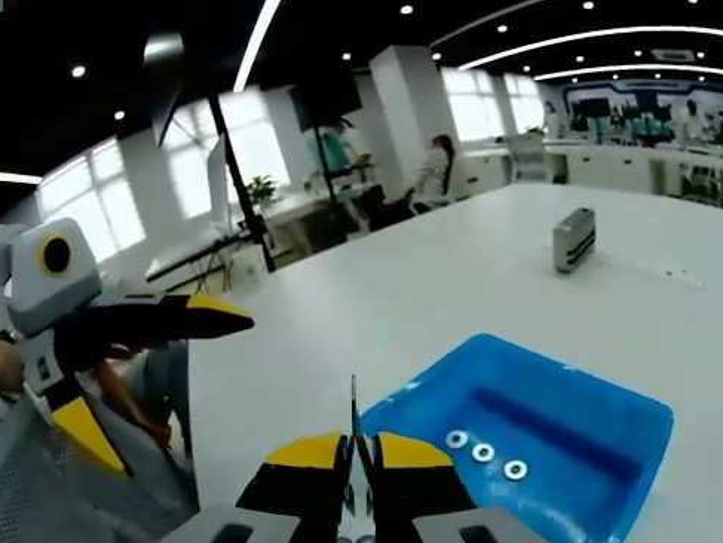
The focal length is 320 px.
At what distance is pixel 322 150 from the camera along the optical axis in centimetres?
182.0

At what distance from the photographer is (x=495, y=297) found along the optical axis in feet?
1.24

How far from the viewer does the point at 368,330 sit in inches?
15.07

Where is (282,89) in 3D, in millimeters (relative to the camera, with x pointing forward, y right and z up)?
(3965, -1141, 2692)

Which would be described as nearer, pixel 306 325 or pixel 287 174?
pixel 306 325

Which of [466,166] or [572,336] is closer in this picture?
[572,336]

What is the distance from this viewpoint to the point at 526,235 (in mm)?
553

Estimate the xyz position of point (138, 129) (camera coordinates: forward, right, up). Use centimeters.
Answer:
(316.3, -301.4, 197.5)

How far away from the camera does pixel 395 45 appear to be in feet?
11.45

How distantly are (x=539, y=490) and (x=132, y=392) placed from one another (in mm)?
1045

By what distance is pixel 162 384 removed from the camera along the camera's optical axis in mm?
774

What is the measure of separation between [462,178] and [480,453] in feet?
12.11

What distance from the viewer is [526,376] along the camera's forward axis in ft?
0.64

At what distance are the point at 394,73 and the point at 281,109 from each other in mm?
1682

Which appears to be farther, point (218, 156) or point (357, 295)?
point (218, 156)

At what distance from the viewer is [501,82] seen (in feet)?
16.09

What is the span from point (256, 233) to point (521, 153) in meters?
2.65

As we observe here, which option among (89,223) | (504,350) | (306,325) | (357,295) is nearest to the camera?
(504,350)

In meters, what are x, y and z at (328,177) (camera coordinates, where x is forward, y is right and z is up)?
(1.836, -0.196, 0.572)

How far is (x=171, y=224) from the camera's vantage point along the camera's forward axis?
3.68 m

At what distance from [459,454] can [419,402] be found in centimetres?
4.9

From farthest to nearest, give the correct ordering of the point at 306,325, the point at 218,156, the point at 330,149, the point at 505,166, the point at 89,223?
the point at 89,223 > the point at 505,166 > the point at 330,149 > the point at 218,156 > the point at 306,325

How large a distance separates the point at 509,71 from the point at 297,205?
18.477 feet
